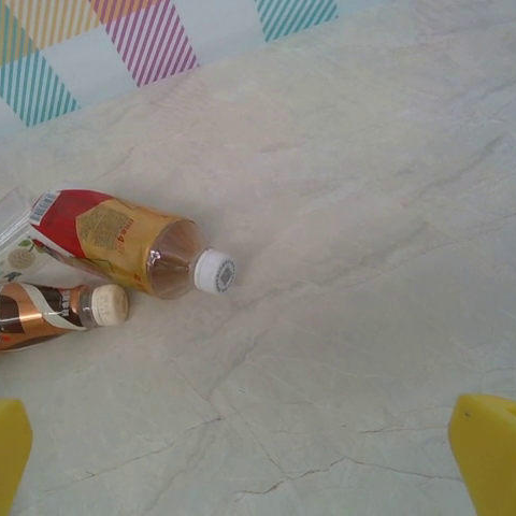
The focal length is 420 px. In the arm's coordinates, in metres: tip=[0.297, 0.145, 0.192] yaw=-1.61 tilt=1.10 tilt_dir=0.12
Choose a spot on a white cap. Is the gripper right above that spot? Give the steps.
White cap: pixel (213, 274)
Spot straight below the gripper: (337, 502)
Error right in the image ≈ -0.058 m
Error up in the image ≈ 0.134 m
Image right, in the arm's axes = (cos(yaw), sin(yaw)) = (cos(-1.61), sin(-1.61)) = (-0.039, -0.999)
Image up, in the arm's axes = (-sin(yaw), cos(yaw)) = (0.999, -0.039)
Move = error right × image right + error up × image up = -0.058 × (-0.039, -0.999) + 0.134 × (0.999, -0.039) = (0.136, 0.053) m
Goal = tip + move = (0.297, 0.145) + (0.136, 0.053) = (0.433, 0.198) m
Length of the move = √(0.136² + 0.053²) = 0.146 m
Lined up (within 0.02 m)? 0.146 ≥ 0.02, so no
